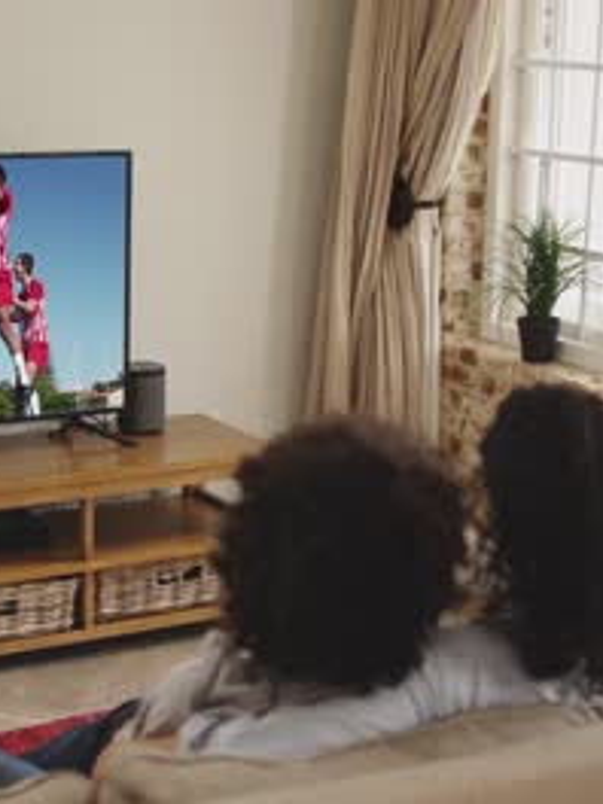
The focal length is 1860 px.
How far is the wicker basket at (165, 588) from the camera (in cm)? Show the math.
Opposite edges: (96, 597), (218, 579)
Actual span ≈ 31.3 cm
Apparent span = sqrt((218 - 96)^2 + (597 - 579)^2) = 123 px
Distance from the camera = focal length * actual span / apparent span = 1860 * 31.3 / 123 = 473.3 cm
